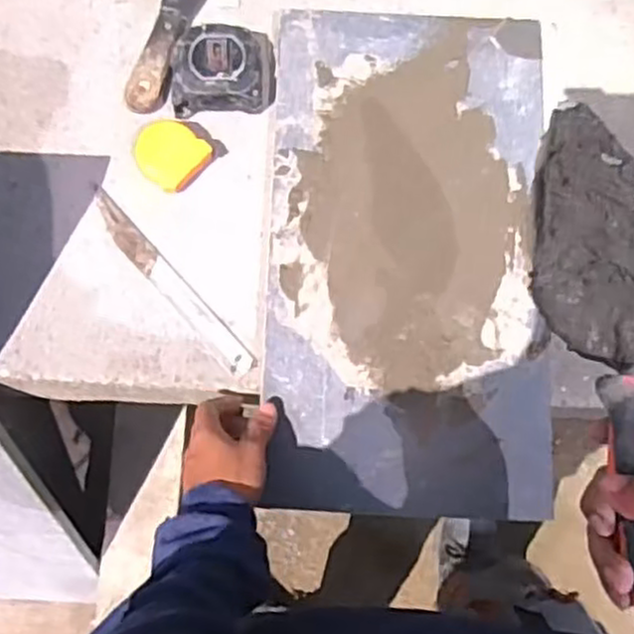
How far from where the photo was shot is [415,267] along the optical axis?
674 mm

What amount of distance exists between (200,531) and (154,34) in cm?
47.7

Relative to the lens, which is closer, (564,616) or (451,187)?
(564,616)

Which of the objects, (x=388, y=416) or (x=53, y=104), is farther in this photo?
(x=53, y=104)

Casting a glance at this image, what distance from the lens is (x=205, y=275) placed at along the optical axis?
2.242 feet

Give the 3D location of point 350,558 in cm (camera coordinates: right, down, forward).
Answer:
(5.8, 42.2, 130.6)

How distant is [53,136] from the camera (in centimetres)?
70.5

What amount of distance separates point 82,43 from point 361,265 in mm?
357

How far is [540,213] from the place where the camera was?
18.82 inches

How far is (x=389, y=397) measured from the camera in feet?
2.129

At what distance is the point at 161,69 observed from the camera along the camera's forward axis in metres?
0.706

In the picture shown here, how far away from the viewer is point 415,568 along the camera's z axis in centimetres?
129.4

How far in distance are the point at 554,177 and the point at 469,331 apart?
22.0cm

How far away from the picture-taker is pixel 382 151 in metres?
0.694

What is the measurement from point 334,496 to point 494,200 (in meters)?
0.303

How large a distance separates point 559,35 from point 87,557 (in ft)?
2.976

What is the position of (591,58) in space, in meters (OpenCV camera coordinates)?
(0.270, -0.255, 0.745)

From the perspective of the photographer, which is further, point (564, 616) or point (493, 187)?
point (493, 187)

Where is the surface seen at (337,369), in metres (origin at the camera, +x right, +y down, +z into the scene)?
(0.018, 0.045, 0.652)

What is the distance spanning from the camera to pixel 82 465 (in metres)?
1.321

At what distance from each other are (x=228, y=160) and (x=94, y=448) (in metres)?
0.805
